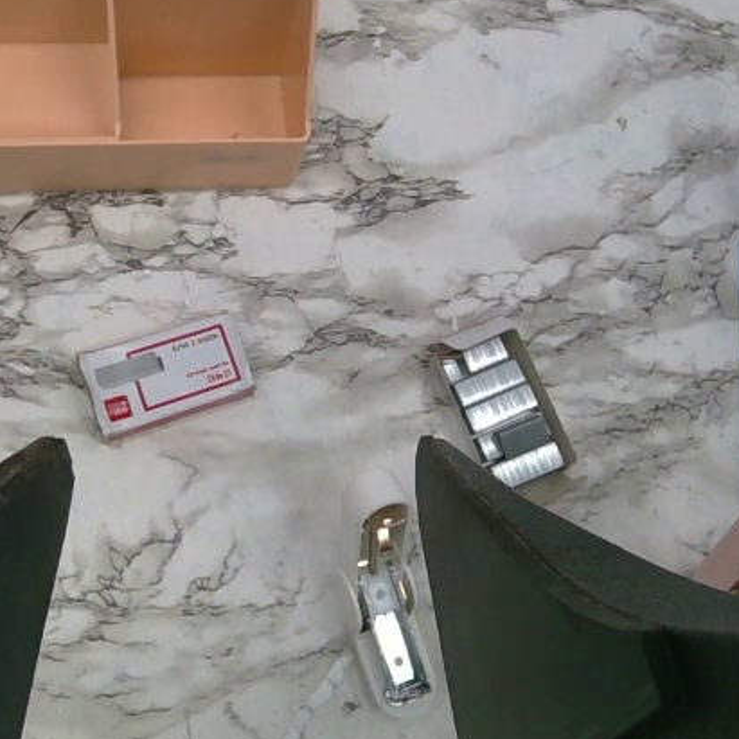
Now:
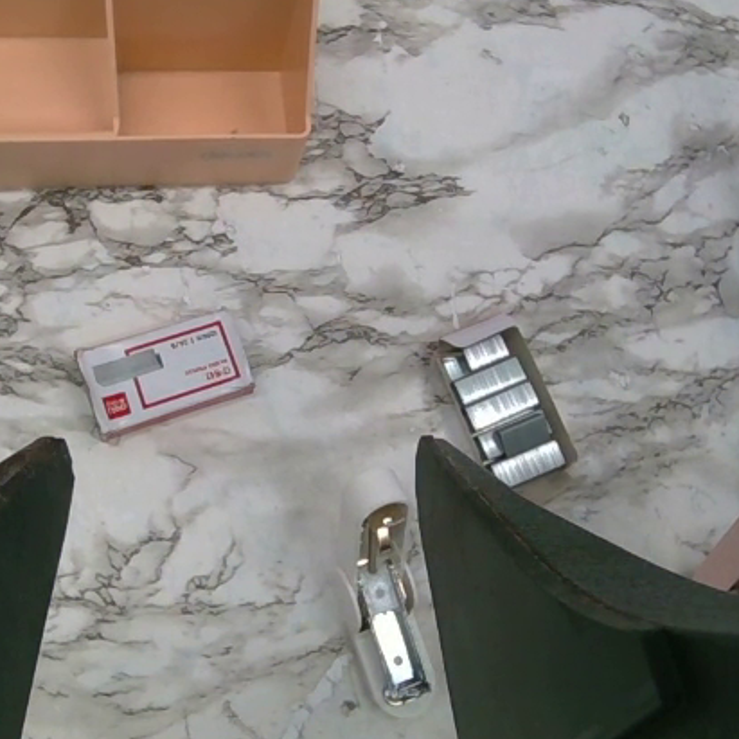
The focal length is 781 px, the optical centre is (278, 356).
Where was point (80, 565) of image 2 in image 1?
[81, 567]
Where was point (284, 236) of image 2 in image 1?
[285, 239]
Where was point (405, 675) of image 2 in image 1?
[406, 675]
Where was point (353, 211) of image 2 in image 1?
[352, 214]
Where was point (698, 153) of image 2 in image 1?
[695, 157]
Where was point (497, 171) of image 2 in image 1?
[495, 175]
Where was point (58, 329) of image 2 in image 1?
[60, 332]
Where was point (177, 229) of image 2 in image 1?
[178, 232]
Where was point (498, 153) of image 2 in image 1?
[497, 157]
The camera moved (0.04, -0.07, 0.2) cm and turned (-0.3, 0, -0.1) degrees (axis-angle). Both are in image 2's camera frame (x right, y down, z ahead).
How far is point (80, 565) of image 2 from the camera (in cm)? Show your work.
Match in image 1: (81, 567)
Lens distortion: small
With the camera's turn undone = (81, 567) rotated by (0.3, 0, 0.1) degrees = (81, 562)
Parallax in y = 562 - 565 = -3 px, too small to triangulate
Estimated depth: about 31.7 cm
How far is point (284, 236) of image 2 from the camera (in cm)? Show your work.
Match in image 1: (285, 239)
Lens distortion: small
With the camera's turn undone = (285, 239) rotated by (0.3, 0, 0.1) degrees = (285, 235)
Parallax in x = 285 - 284 = 1 px, too small to triangulate
Estimated depth: about 36.8 cm
